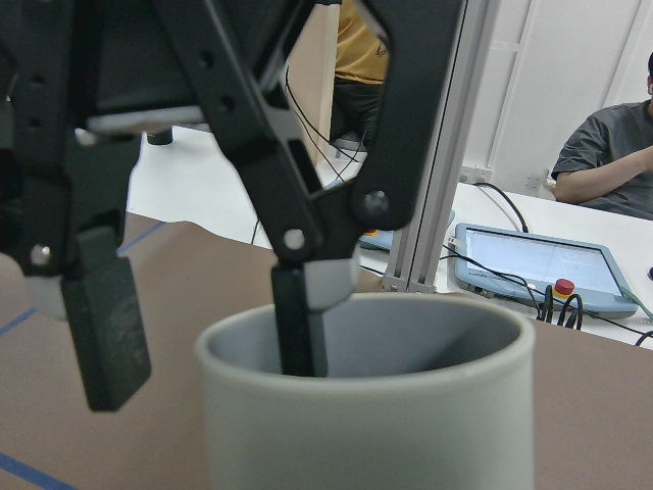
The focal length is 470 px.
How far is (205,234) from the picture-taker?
0.726 metres

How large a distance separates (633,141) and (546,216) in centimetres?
58.4

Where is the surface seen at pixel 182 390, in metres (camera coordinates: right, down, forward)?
(-0.144, 0.145, 0.466)

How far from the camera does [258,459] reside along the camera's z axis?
0.360ft

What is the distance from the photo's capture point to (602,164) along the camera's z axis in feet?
4.865

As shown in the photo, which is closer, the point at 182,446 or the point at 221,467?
the point at 221,467

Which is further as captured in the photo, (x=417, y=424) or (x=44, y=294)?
(x=44, y=294)

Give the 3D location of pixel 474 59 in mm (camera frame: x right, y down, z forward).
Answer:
(148, -185, 474)

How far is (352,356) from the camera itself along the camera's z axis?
7.07 inches

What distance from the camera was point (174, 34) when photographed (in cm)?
10.5

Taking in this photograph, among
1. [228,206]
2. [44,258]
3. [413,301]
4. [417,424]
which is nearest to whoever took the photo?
[417,424]

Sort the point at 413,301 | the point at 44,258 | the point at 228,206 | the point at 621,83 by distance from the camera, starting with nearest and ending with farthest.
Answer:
the point at 44,258 → the point at 413,301 → the point at 228,206 → the point at 621,83

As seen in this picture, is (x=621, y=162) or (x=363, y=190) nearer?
(x=363, y=190)

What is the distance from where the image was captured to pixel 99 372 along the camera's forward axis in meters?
0.134

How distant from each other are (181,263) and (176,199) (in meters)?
0.446

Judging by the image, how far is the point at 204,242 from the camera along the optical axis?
706 millimetres

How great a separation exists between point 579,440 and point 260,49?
1.597 ft

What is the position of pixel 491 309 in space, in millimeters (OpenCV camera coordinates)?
(53, 21, 152)

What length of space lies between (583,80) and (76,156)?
247.5 centimetres

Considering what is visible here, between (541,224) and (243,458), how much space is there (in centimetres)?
111.0

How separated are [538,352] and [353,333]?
1.486 feet

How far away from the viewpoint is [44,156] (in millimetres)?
115

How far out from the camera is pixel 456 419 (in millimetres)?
105
